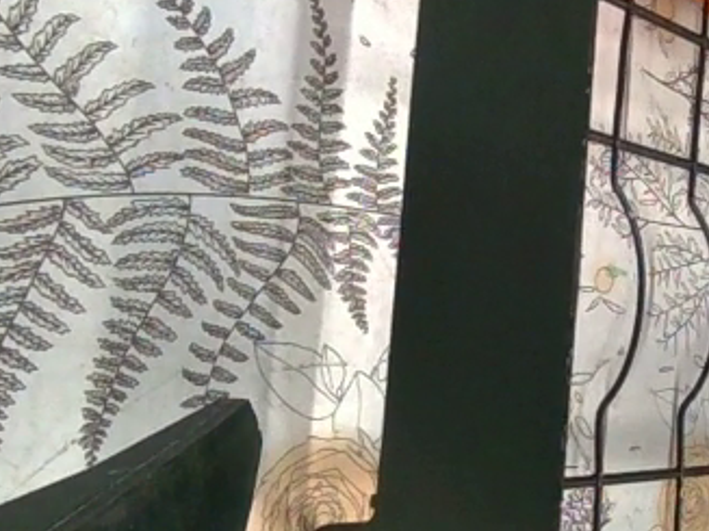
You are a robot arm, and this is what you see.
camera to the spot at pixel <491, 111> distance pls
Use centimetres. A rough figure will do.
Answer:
17 cm
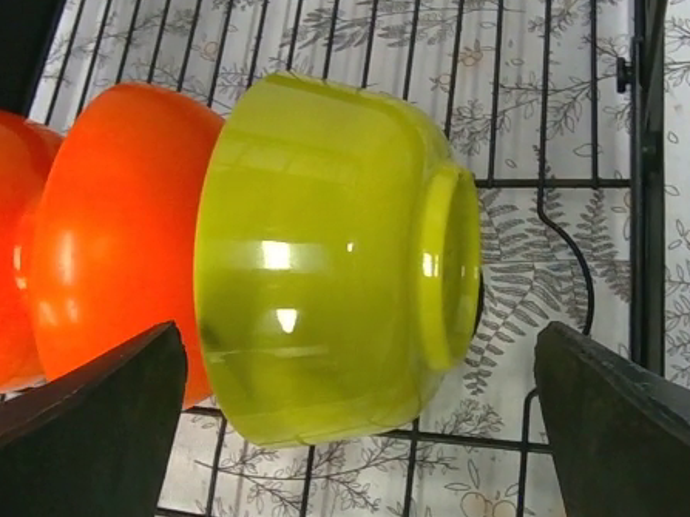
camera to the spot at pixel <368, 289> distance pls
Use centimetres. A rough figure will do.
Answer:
15 cm
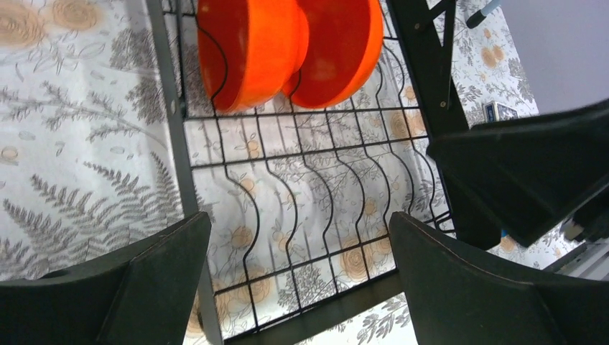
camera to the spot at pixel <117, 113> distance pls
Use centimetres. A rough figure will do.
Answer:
23 cm
